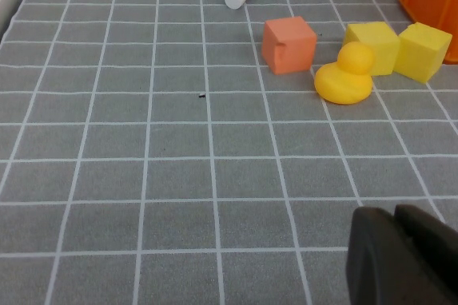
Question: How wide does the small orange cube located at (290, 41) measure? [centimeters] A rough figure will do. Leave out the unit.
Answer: 5

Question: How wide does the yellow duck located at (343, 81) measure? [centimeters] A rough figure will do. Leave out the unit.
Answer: 4

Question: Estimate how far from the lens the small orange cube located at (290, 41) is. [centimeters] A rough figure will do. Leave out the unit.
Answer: 42

